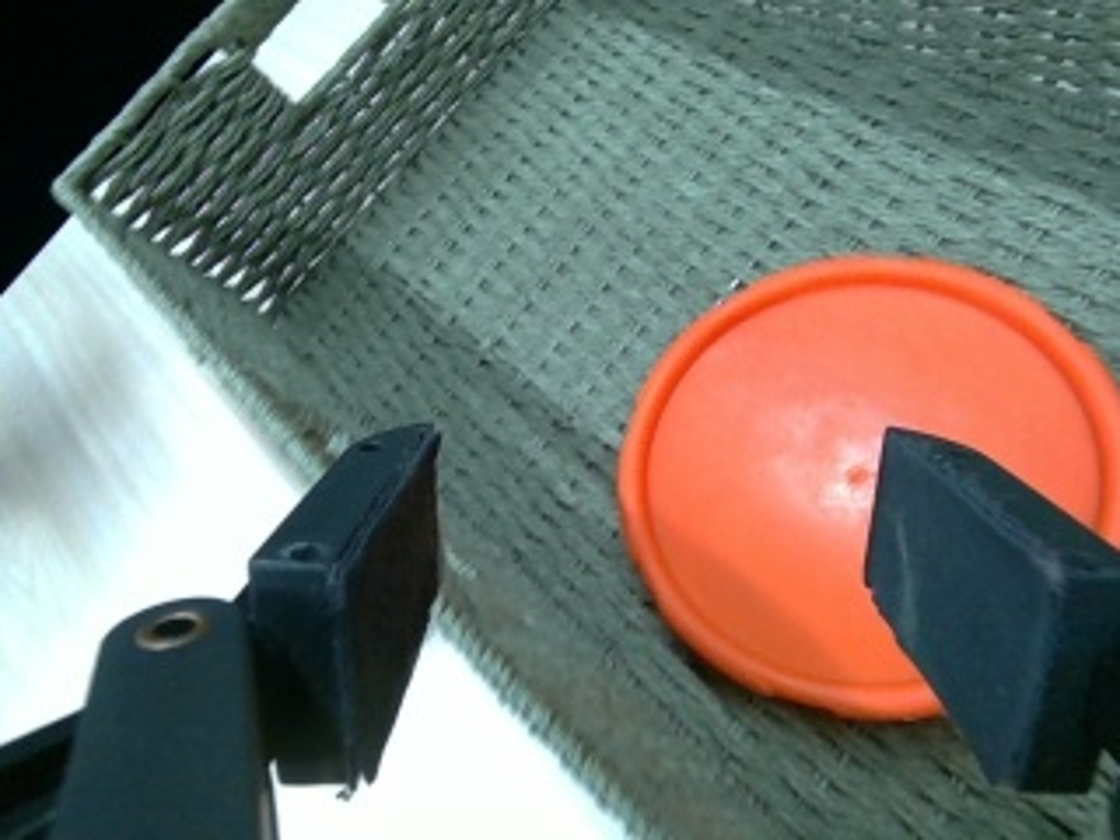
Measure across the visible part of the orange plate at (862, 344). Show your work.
Actual size ~ 14.6 cm
Opposite edges: (679, 634), (1052, 317)
Size in pixels = sqrt((1052 - 679)**2 + (634 - 317)**2) = 490 px
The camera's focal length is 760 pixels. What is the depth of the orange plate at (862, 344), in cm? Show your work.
Distance = focal length * actual size / size in pixels = 760 * 14.6 / 490 = 22.6 cm
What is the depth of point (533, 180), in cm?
35.1
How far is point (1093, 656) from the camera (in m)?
0.068
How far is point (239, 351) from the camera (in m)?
0.247
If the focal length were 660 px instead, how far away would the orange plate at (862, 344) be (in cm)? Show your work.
Distance = focal length * actual size / size in pixels = 660 * 14.6 / 490 = 19.7 cm
